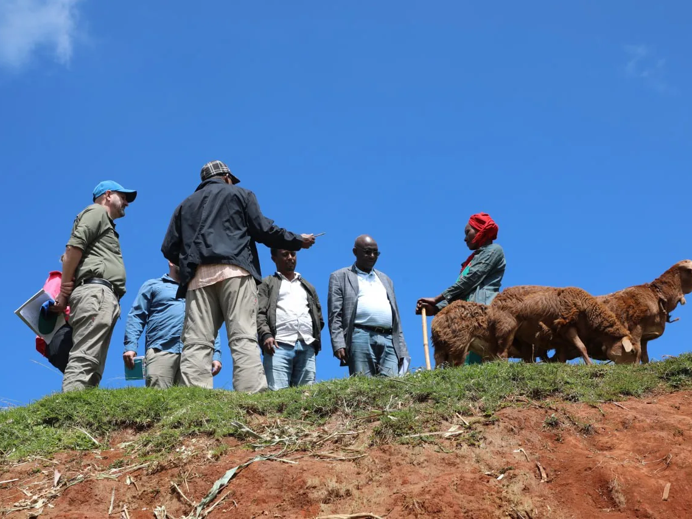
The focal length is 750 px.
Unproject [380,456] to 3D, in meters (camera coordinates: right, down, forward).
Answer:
(0.27, 1.55, 5.93)

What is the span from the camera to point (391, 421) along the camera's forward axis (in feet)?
21.0

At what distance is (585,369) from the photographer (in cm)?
792

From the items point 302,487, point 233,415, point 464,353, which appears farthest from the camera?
point 464,353

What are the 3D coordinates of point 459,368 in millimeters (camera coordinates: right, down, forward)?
(1204, 1160, 7994)

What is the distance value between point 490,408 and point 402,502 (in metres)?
1.79

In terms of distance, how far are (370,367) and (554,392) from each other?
8.98ft

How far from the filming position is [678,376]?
7.66m

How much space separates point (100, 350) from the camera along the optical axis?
7786 mm

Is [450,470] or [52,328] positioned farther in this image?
[52,328]

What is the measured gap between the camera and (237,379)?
7.67 m

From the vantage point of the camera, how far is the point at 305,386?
7.90 metres

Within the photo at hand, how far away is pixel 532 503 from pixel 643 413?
6.70 ft

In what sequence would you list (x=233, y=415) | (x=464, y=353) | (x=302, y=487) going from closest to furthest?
(x=302, y=487)
(x=233, y=415)
(x=464, y=353)

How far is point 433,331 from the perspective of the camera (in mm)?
9240

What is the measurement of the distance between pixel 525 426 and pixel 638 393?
5.36 ft

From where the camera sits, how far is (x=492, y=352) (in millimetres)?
9364

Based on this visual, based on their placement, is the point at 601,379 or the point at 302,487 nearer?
the point at 302,487

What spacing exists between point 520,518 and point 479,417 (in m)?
1.47

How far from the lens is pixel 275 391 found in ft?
25.0

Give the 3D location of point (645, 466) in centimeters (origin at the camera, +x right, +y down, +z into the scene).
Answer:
(229, 159, 574)

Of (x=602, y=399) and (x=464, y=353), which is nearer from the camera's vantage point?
(x=602, y=399)

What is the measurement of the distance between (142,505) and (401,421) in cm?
219
